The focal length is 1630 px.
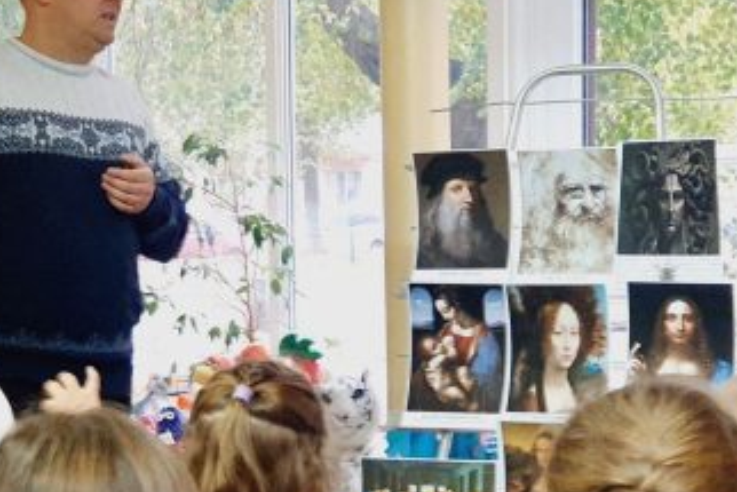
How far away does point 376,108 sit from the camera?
434cm

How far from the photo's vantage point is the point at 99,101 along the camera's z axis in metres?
3.20

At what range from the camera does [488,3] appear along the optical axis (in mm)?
3741

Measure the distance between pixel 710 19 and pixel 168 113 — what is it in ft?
6.39

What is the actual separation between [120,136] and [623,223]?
1.07 m

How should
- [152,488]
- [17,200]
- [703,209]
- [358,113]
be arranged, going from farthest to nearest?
[358,113]
[17,200]
[703,209]
[152,488]

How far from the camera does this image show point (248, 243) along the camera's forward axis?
15.2 ft

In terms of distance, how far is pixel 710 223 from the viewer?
259cm

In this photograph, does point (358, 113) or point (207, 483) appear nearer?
point (207, 483)

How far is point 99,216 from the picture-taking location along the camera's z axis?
10.3 ft

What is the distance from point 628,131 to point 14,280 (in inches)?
54.6

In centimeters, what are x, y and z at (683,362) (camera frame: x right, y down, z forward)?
(49, 18, 257)

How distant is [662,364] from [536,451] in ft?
0.79

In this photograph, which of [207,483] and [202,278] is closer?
[207,483]

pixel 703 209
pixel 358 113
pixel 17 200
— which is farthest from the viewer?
pixel 358 113

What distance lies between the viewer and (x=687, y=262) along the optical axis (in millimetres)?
2595

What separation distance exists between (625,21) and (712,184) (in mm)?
1132

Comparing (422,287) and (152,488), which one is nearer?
(152,488)

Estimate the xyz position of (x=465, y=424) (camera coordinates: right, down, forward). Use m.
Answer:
(0.16, 0.29, 2.68)

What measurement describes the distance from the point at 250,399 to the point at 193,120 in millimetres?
2754

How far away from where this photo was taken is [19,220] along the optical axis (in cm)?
307

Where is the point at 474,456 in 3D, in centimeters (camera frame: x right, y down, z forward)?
(18, 35, 270)

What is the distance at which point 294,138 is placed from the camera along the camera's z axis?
4.55 meters
